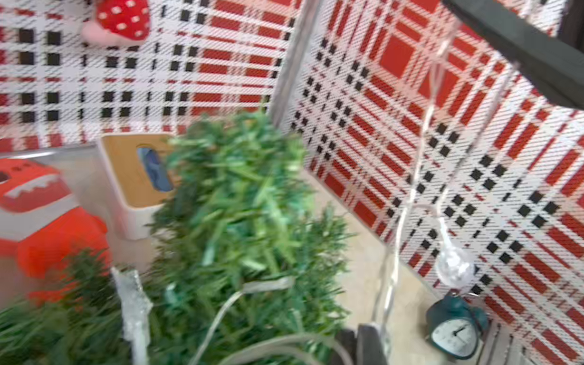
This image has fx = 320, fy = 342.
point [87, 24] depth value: 49 centimeters
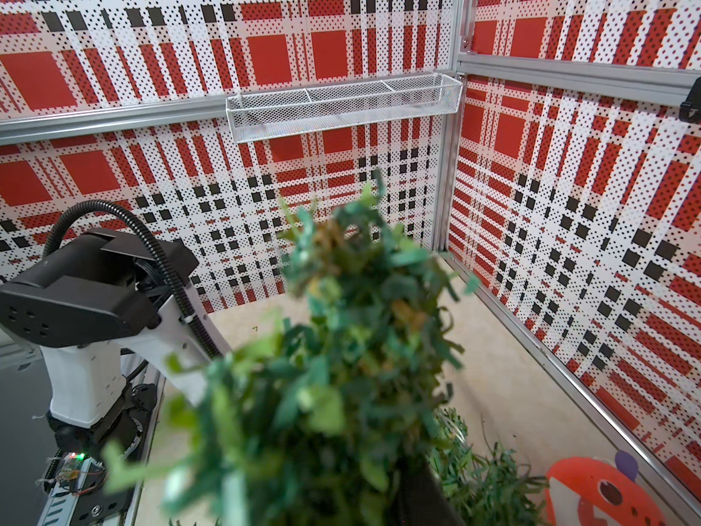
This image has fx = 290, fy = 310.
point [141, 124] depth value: 52 centimeters
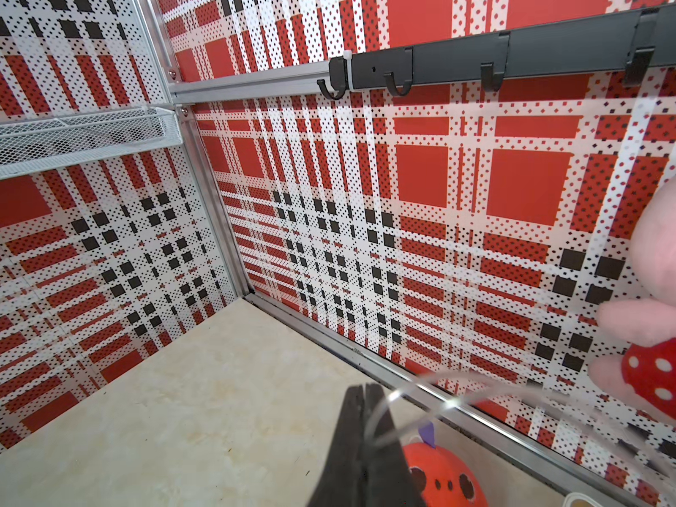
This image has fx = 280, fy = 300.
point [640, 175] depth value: 21 centimeters
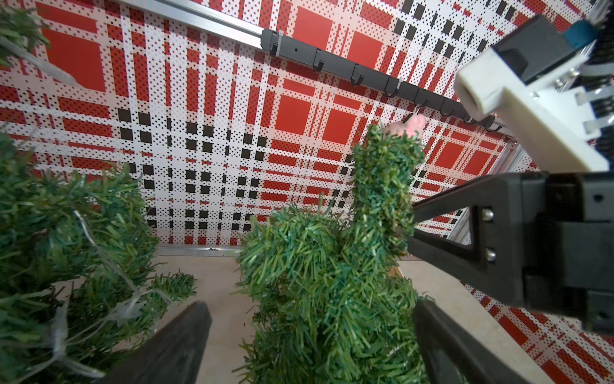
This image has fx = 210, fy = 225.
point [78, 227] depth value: 15 centimeters
